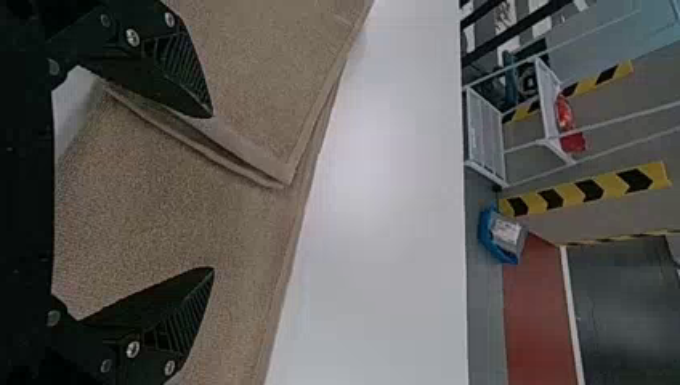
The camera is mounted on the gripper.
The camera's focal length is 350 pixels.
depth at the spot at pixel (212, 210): 9.8 inches.
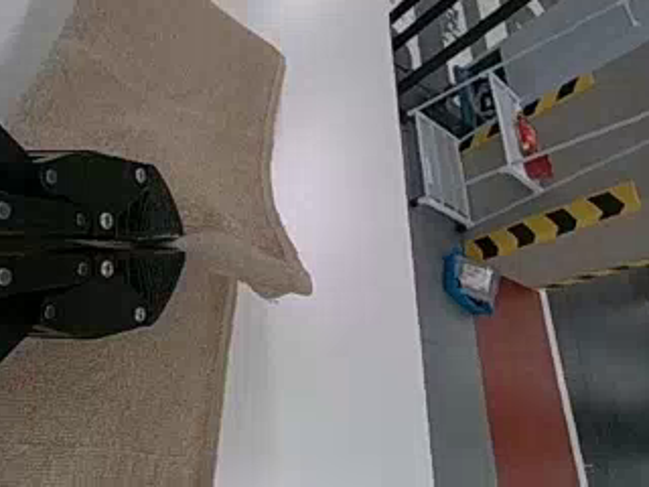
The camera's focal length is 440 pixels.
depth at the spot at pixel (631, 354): 144.1 inches.
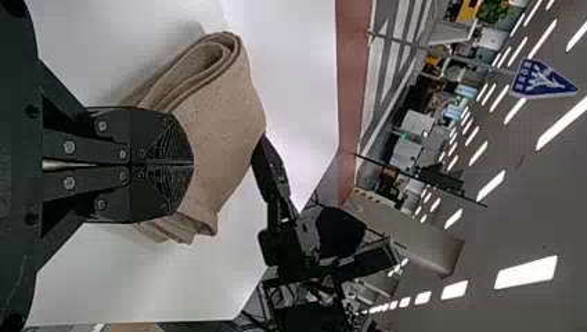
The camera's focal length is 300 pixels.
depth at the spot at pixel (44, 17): 7.5 inches.
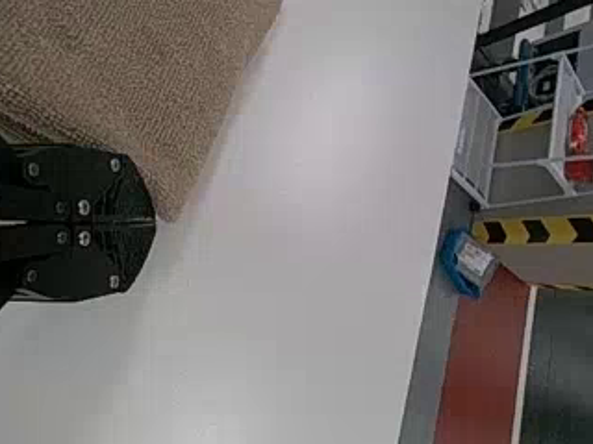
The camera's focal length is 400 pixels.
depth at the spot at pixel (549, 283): 93.8 inches.
